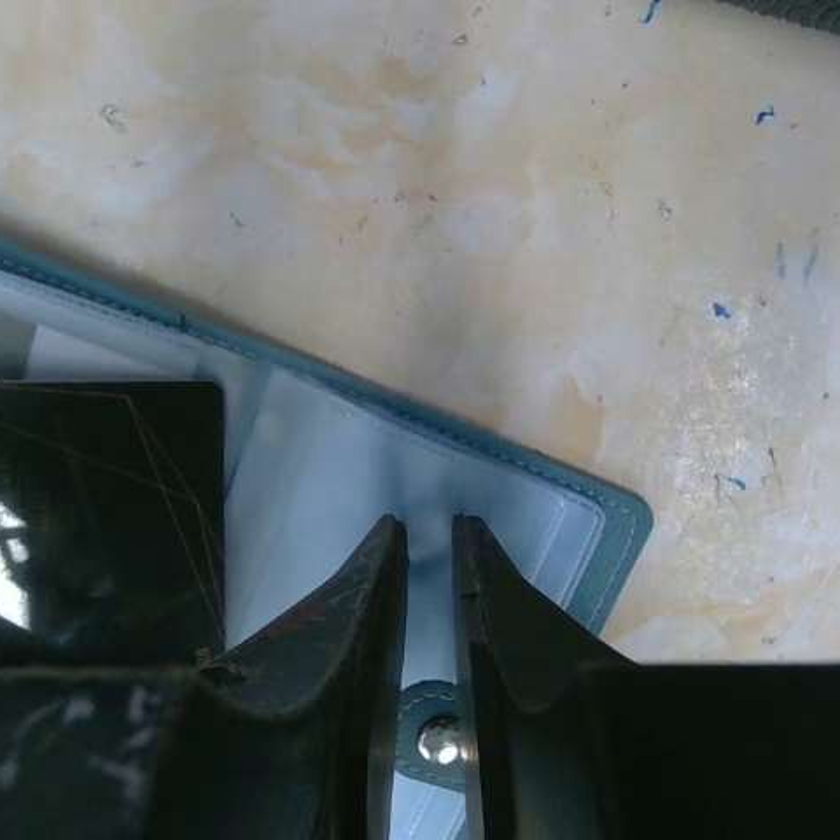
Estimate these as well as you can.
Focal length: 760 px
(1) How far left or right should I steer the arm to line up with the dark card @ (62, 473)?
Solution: 6.8 cm to the left or so.
